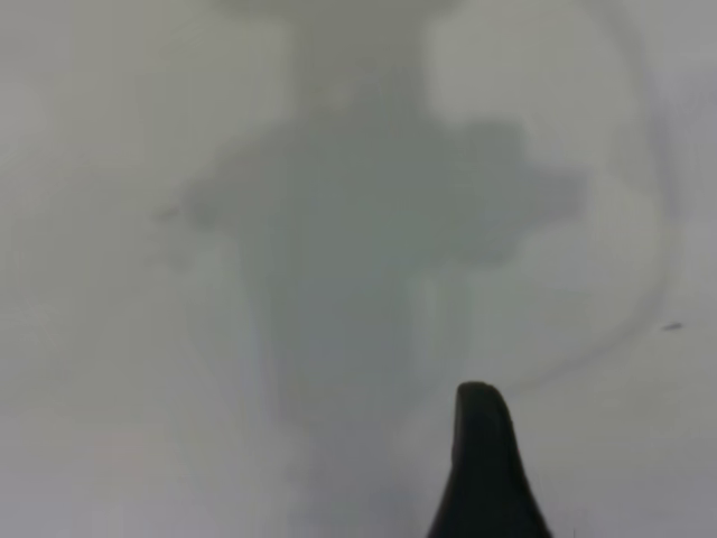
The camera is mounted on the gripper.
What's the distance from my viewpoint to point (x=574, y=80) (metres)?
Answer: Looks like 0.262 m.
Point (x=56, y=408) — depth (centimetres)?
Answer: I'd say 30.9 cm.
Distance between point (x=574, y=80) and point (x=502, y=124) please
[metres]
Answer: Around 0.031 m, point to point.
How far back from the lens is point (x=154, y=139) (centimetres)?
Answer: Approximately 26.7 cm.
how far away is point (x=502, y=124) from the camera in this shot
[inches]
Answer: I'd say 10.5 in.
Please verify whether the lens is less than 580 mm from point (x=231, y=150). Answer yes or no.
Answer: Yes
